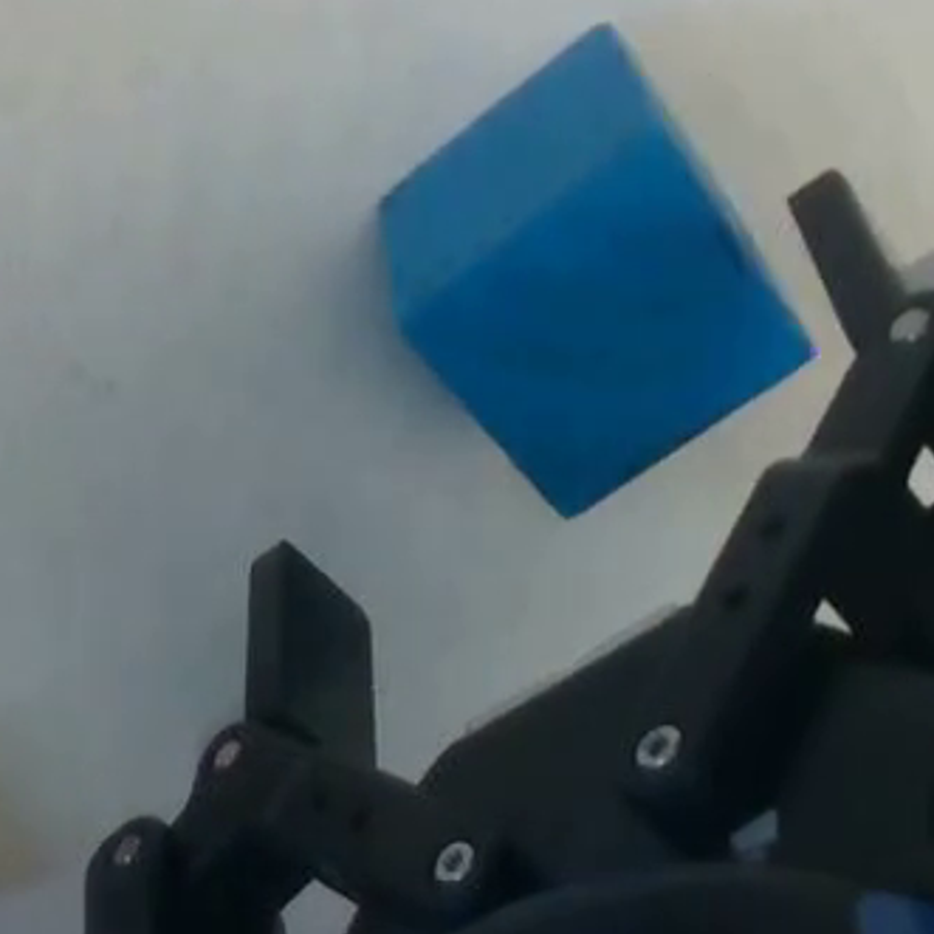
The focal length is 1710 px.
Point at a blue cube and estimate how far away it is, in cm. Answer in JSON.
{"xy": [582, 286], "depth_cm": 26.2}
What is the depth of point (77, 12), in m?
0.28
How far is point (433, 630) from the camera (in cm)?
36.3
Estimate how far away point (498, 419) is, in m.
0.28
